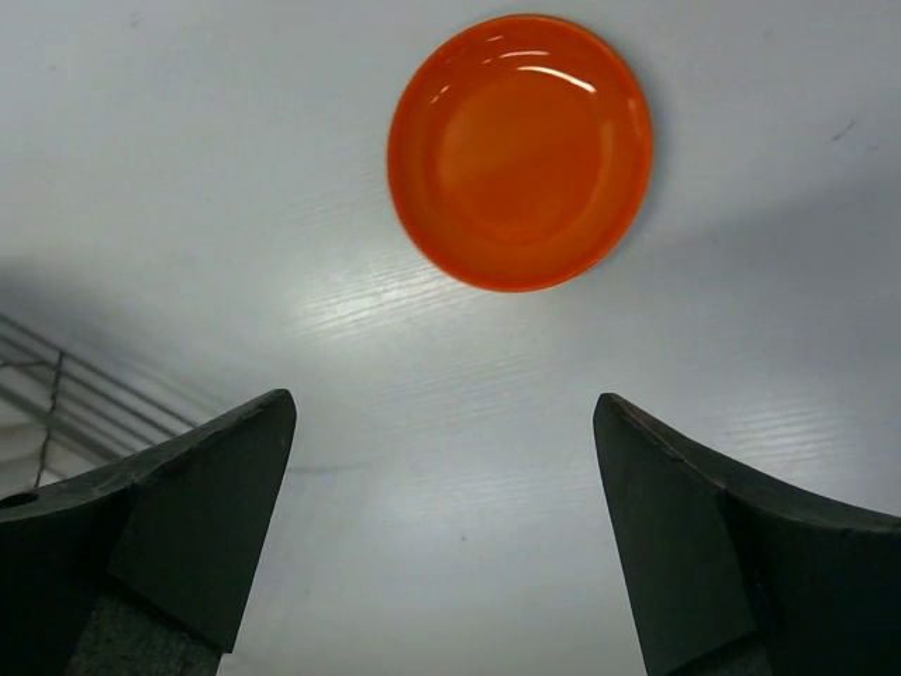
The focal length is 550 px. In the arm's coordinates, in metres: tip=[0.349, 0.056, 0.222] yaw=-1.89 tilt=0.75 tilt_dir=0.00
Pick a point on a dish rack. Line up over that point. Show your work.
Dish rack: at (73, 418)
Going straight down, the gripper lands at: (541, 314)
Offset right in the picture: about -0.385 m
Offset up in the picture: about -0.101 m
Picture right, in the arm's axes = (cos(yaw), sin(yaw)) = (cos(-1.89), sin(-1.89)) = (-0.314, -0.949)
Picture up, in the arm's axes = (-sin(yaw), cos(yaw)) = (0.949, -0.314)
Move = offset right * picture right + offset up * picture up = -0.385 * (-0.314, -0.949) + (-0.101) * (0.949, -0.314) = (0.025, 0.397) m
Goal = tip + move = (0.349, 0.056) + (0.025, 0.397) = (0.374, 0.453) m
Length of the move = sqrt(0.025^2 + 0.397^2) = 0.398 m
Already lined up (within 0.02 m)? 0.398 >= 0.02, so no
